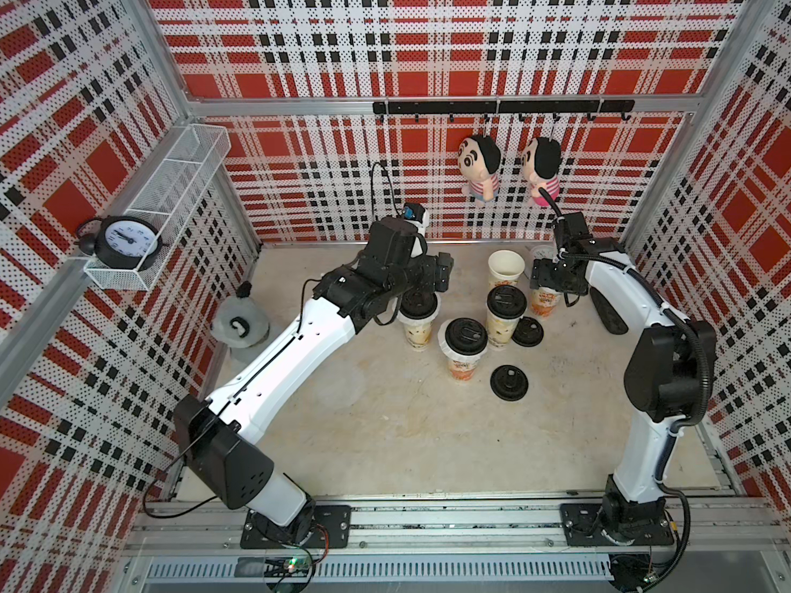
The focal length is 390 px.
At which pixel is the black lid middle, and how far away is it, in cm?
(465, 335), 81.1 cm
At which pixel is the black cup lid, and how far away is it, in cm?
(419, 303), 86.3 cm
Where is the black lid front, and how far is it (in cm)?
(509, 383), 92.6 cm
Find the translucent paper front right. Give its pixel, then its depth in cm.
(447, 348), 80.9 cm
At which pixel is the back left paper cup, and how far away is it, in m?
(504, 265), 0.977 m
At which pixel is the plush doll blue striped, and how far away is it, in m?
(478, 164), 0.933 m
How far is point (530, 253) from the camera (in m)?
1.129
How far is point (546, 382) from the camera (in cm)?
94.5
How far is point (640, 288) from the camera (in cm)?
59.3
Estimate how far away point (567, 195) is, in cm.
116.5
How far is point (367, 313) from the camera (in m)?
0.523
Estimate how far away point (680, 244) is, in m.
1.033
